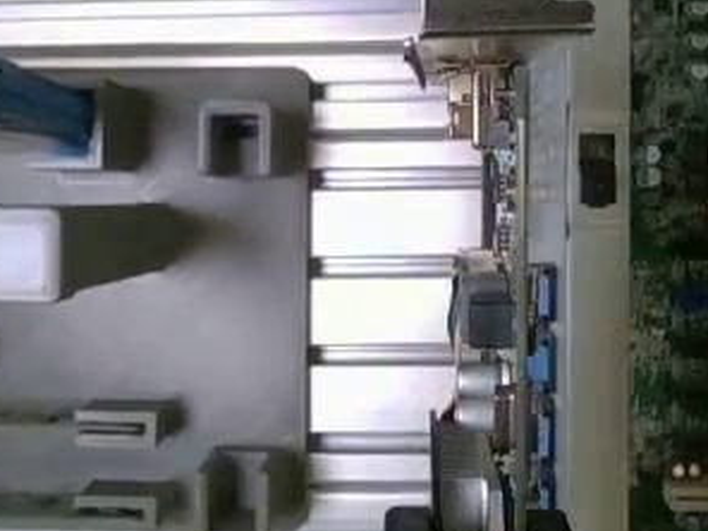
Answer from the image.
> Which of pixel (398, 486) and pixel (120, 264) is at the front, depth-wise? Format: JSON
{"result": "pixel (120, 264)"}
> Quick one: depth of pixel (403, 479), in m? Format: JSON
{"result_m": 0.433}
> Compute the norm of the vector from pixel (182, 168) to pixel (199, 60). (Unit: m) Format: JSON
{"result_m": 0.050}
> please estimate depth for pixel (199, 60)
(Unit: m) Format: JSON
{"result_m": 0.429}
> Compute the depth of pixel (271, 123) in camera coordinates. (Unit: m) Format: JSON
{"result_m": 0.384}
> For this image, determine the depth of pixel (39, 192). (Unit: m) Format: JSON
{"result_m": 0.433}
